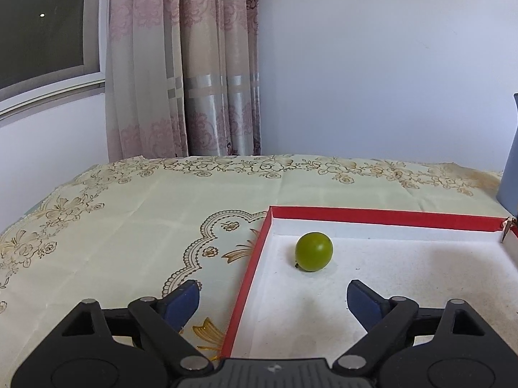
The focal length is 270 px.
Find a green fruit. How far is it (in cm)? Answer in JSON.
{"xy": [313, 252], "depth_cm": 22.9}
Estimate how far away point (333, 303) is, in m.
0.209
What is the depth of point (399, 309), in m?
0.089
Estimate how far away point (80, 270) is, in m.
0.239
